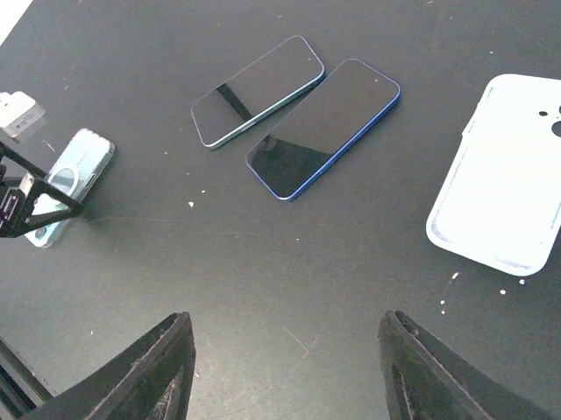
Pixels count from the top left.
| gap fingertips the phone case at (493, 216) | 21.5 cm |
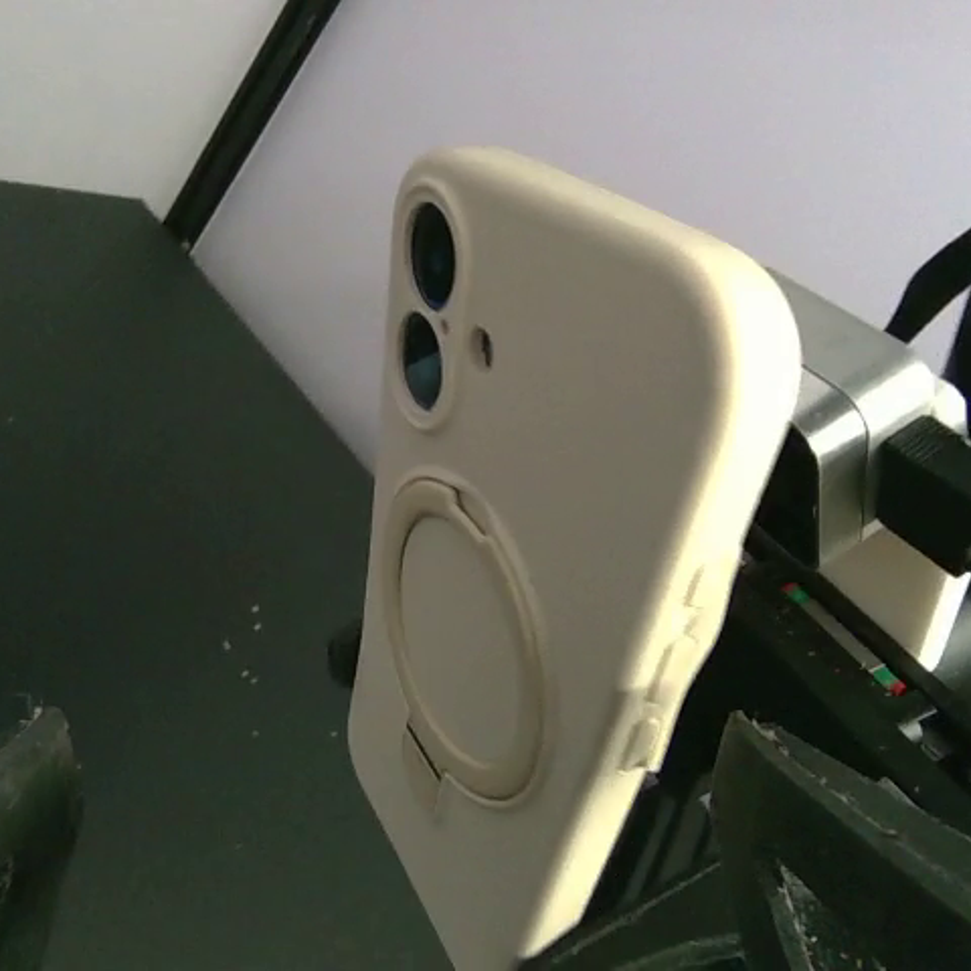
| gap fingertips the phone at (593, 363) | 5.4 cm |
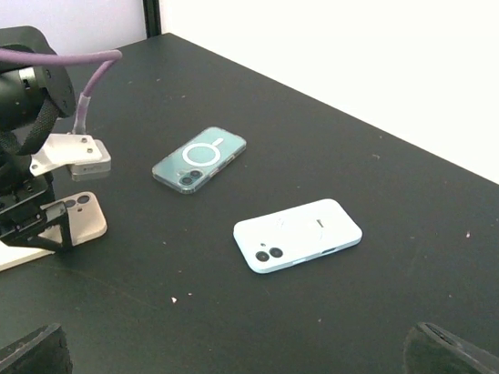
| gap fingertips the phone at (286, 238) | 34.0 cm |
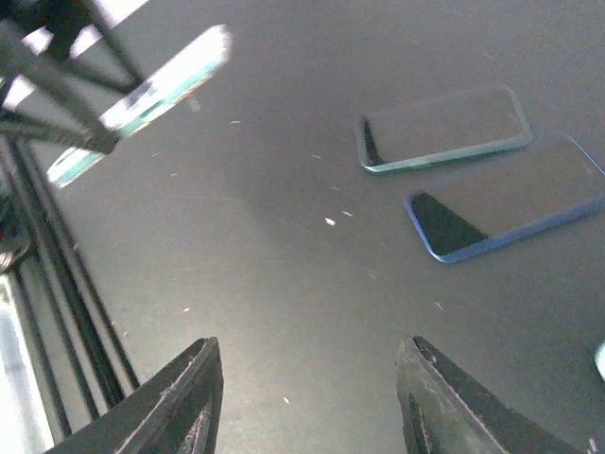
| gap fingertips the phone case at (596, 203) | 30.1 cm |
